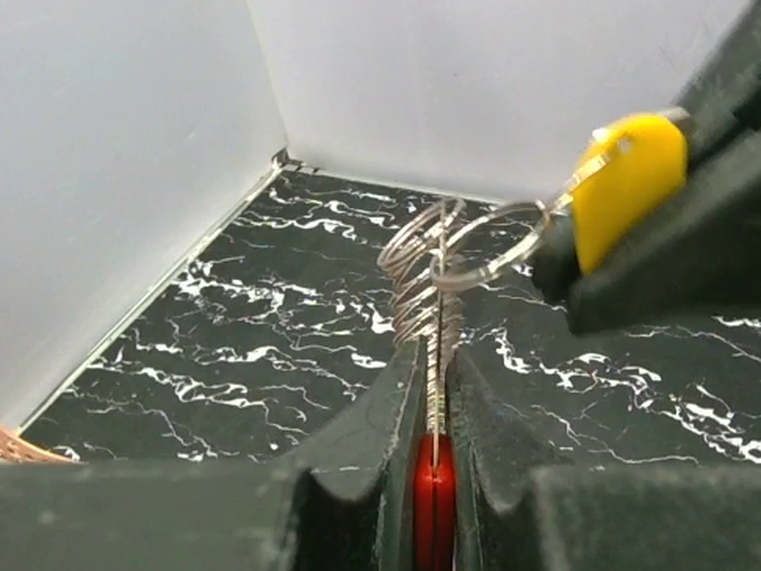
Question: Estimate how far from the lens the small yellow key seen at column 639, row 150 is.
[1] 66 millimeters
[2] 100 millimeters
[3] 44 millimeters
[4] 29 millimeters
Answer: 2

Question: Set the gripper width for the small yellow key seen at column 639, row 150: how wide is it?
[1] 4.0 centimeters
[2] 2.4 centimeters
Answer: 2

